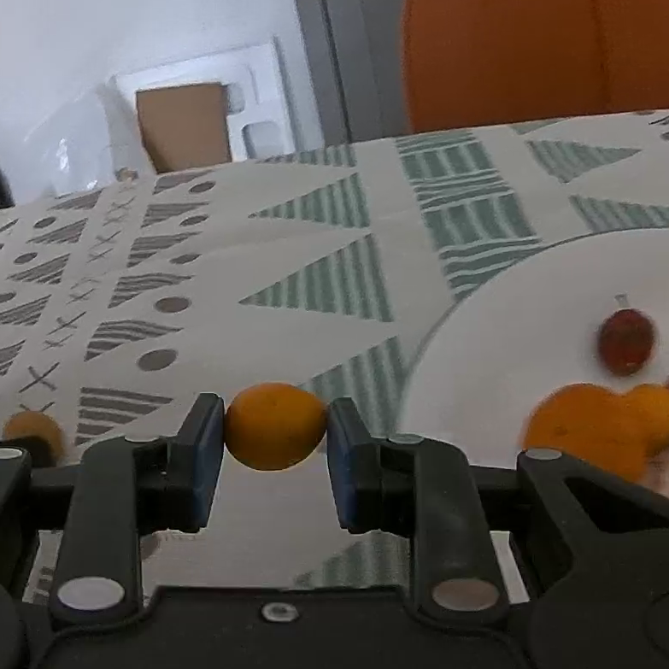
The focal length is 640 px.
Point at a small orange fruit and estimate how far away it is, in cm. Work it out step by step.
Position in the image: (272, 424)
Edges: (275, 383), (275, 470)
Apparent size = 470 - 383 = 87 px
Actual size ~ 1.8 cm
Distance from the camera = focal length * actual size / apparent size = 640 * 1.8 / 87 = 13.2 cm
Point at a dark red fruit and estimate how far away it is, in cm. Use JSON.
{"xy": [629, 335], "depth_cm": 21.6}
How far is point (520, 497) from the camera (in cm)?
8.3
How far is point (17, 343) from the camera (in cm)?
33.2
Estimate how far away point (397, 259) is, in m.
0.33
